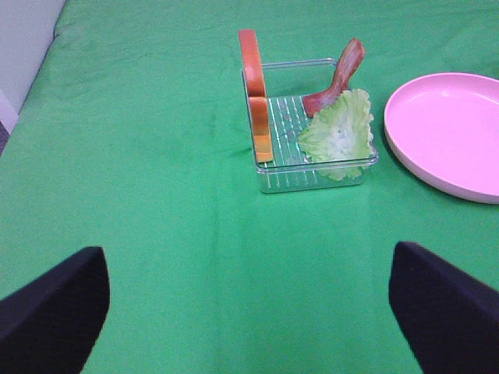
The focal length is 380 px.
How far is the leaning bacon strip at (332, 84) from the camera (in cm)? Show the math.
Physical size ≈ 10.9 cm
Edges: (308, 114), (363, 47)
Size in pixels = √((363 - 308)² + (114 - 47)²) = 87 px
Depth = focal length · physical size / size in pixels = 380 · 10.9 / 87 = 47.6 cm
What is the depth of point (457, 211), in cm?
42.0
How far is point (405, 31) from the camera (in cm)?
65.8
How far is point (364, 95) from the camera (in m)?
0.436
